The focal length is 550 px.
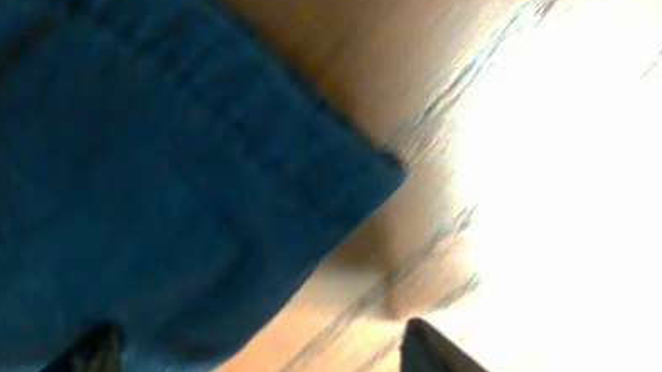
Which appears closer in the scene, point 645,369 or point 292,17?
point 292,17

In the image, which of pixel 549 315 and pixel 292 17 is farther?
pixel 549 315

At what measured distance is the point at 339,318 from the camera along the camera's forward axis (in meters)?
0.11

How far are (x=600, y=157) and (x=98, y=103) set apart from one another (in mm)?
83

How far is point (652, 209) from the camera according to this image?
0.317 ft

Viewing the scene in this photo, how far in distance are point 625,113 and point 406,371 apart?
5.3 centimetres

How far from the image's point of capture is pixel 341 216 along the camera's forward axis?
0.10m

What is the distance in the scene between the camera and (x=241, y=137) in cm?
9.1

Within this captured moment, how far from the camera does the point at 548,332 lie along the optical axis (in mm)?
110

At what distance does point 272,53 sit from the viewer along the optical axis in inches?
3.32

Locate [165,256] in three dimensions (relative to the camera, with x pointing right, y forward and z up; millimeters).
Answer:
(-31, 100, -13)

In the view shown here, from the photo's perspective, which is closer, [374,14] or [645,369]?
[374,14]

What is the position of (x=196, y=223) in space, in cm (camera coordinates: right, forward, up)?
(-2.4, 9.7, -0.7)

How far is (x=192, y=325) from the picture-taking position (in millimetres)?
108

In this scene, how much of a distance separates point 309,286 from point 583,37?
62 millimetres

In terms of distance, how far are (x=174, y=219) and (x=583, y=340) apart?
0.08 metres

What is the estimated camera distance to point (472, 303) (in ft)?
0.35

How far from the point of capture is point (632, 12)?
0.08 m

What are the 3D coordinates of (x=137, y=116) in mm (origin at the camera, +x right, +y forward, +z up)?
(-33, 90, 12)

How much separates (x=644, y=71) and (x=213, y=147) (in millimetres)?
67

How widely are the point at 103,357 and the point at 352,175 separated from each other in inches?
1.95
